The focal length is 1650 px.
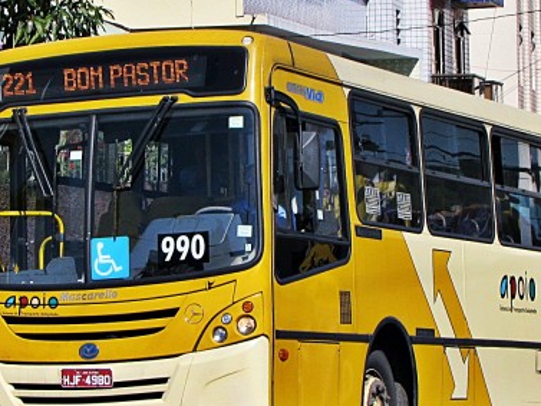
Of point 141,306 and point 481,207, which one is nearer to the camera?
point 141,306

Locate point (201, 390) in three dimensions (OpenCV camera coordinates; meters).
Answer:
(-0.46, 1.26, 11.10)

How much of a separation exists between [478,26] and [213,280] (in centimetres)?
4878

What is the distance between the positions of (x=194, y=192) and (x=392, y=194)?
2362 millimetres

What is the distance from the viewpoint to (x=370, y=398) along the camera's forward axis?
1266 cm

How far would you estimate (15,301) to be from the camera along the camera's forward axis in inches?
457

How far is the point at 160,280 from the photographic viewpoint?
36.7 ft

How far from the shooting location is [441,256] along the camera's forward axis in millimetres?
14043

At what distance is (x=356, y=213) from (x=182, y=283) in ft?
6.34

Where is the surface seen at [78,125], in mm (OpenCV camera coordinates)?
(-1379, -556, 11829)

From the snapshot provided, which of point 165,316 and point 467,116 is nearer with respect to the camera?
point 165,316

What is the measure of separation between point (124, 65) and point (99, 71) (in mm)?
195

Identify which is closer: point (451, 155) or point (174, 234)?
point (174, 234)

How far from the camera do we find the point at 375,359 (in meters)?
12.8

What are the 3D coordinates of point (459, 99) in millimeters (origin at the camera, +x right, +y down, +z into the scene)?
(1725, -941, 14960)

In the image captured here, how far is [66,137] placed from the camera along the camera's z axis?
1189cm

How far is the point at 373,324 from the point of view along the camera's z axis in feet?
41.7

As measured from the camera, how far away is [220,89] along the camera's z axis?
11550mm

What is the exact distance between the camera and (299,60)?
40.0 ft

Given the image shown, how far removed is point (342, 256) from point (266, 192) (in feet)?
4.06

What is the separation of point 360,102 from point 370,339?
1883mm
